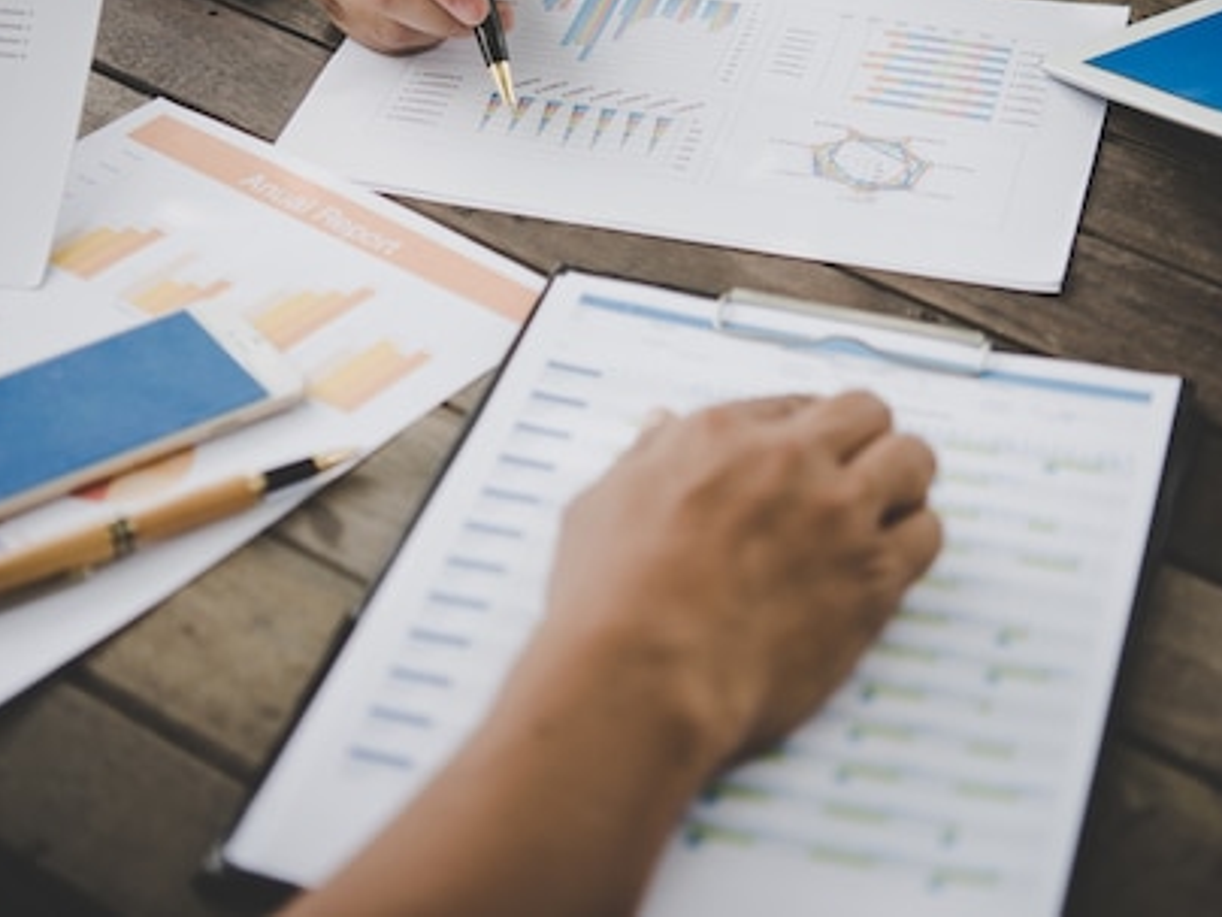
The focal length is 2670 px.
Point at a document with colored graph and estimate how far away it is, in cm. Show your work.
Pixel: (739, 110)
Endpoints: (316, 86), (1096, 140)
Size in the image = sqrt((1096 - 316)^2 + (140 - 86)^2) = 782 px
Real size ≈ 27.8 cm
Depth = focal length * real size / size in the image = 2670 * 27.8 / 782 = 94.9 cm
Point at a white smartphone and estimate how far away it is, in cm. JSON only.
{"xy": [77, 419], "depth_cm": 81.0}
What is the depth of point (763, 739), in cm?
73.2
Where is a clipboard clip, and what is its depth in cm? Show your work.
Pixel: (851, 331)
Endpoints: (715, 310), (987, 355)
Size in the image = sqrt((987 - 715)^2 + (355 - 310)^2) = 276 px
Real size ≈ 8.7 cm
Depth = focal length * real size / size in the image = 2670 * 8.7 / 276 = 84.2 cm
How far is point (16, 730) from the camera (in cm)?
74.7
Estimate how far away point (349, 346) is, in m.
0.85
